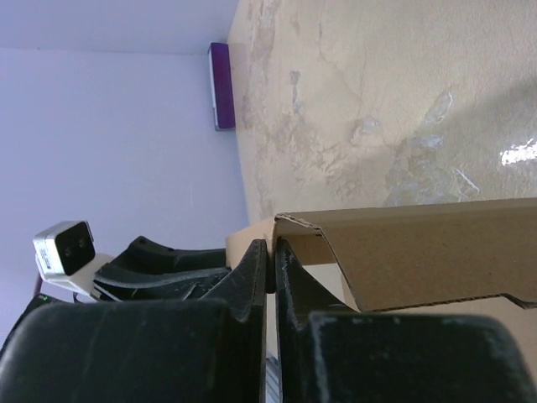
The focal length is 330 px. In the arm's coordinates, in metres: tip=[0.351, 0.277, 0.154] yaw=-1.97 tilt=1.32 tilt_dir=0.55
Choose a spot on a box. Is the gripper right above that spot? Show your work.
Box: at (463, 258)
Where the gripper would land: (498, 217)
Gap right in the picture ≈ 0.056 m (as if seen from straight overhead; perspective puts the point's pixel left of the landing spot)
Gap up in the picture ≈ 0.011 m (as if seen from straight overhead; perspective puts the point's pixel below the landing spot)
Picture right, in the arm's axes = (cos(yaw), sin(yaw)) = (cos(-1.97), sin(-1.97)) = (-0.389, -0.921)
Picture up, in the arm's axes = (-sin(yaw), cos(yaw)) = (0.921, -0.389)
Move = gap right × picture right + gap up × picture up = 0.056 × (-0.389, -0.921) + 0.011 × (0.921, -0.389) = (-0.012, -0.056) m
Target = tip + move = (0.351, 0.277) + (-0.012, -0.056) = (0.339, 0.221) m
Length of the move = √((-0.012)² + (-0.056)²) = 0.057 m
Lined up (within 0.02 m)? 0.057 ≥ 0.02, so no
